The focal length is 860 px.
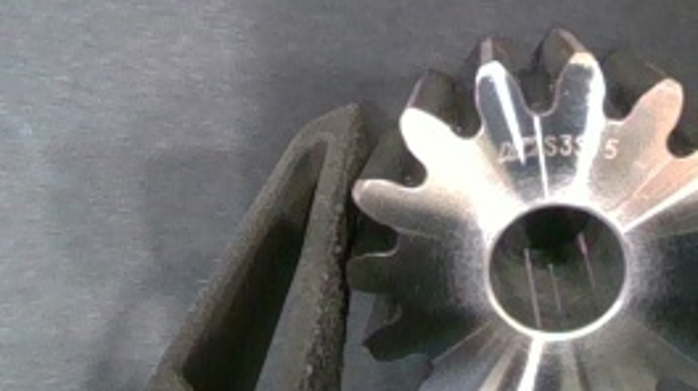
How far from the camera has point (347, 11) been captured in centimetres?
12.5

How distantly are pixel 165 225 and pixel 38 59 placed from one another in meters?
0.03

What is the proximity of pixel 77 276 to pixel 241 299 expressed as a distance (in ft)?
0.22

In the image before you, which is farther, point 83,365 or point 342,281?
point 83,365

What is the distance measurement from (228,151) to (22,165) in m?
0.03

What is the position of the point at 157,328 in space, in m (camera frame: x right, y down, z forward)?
(-0.032, 0.022, 0.151)

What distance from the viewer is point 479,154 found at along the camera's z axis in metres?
0.10

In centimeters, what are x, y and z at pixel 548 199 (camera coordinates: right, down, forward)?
(2.3, 0.0, 9.5)

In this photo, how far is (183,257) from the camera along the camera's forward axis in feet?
0.47

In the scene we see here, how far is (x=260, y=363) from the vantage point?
0.09m

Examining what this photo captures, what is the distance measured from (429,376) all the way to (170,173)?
57mm

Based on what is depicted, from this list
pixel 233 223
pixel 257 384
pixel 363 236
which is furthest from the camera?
pixel 233 223

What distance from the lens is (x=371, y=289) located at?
0.333 feet

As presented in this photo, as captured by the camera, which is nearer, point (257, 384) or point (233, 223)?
point (257, 384)

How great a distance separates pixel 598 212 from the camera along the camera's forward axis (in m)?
0.10

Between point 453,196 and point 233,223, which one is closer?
point 453,196

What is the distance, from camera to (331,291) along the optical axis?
9.3 centimetres

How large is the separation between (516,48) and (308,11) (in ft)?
0.10

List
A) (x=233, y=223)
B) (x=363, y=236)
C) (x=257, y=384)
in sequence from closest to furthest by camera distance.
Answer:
1. (x=257, y=384)
2. (x=363, y=236)
3. (x=233, y=223)

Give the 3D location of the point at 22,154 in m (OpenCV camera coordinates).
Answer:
(-0.049, -0.006, 0.138)

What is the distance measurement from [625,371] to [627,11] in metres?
0.05

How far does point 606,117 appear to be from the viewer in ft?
0.31

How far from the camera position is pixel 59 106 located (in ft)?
0.44
